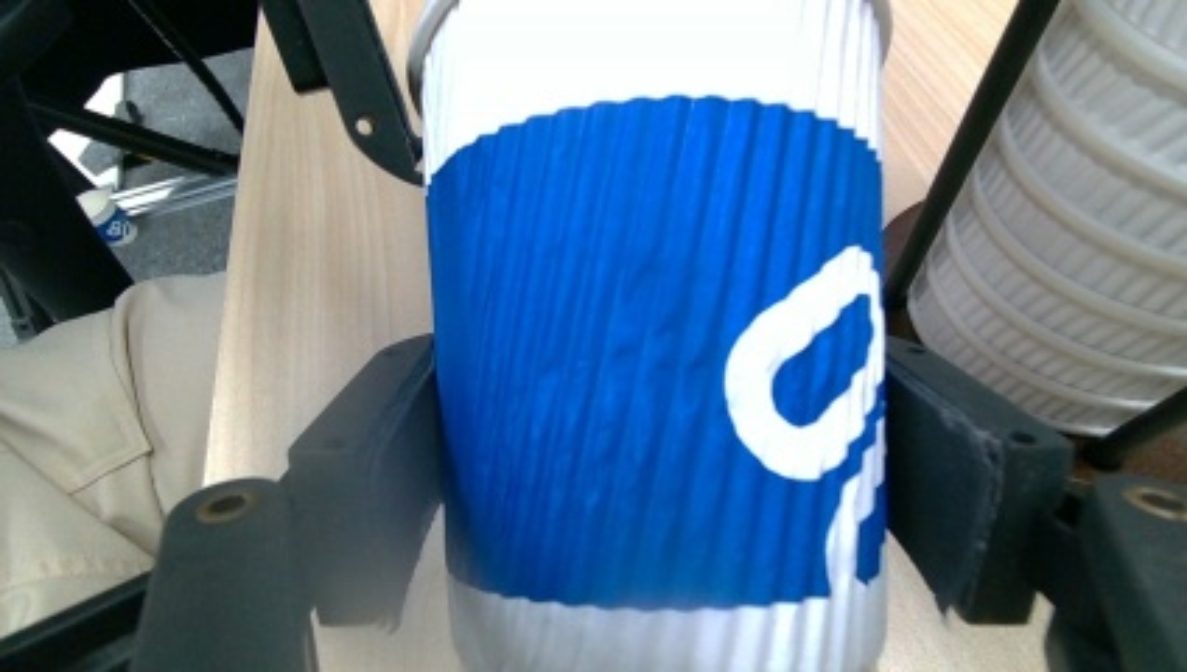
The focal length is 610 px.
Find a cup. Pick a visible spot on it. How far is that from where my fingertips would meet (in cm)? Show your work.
Where the fingertips would meet: pixel (640, 382), depth ≈ 11.2 cm
Cup: pixel (653, 163), depth ≈ 5.6 cm
Ahead = object depth − fingertip depth = 5.6 − 11.2 = -5.6 cm
Right of the fingertips ≈ -0.3 cm
Down from the fingertips ≈ -2.4 cm
Distance = √(ahead² + right² + down²) = √((-5.6)² + (-0.3)² + (-2.4)²) = 6.1 cm
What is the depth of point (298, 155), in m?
0.266
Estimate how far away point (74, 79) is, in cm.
126.8
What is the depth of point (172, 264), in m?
1.137
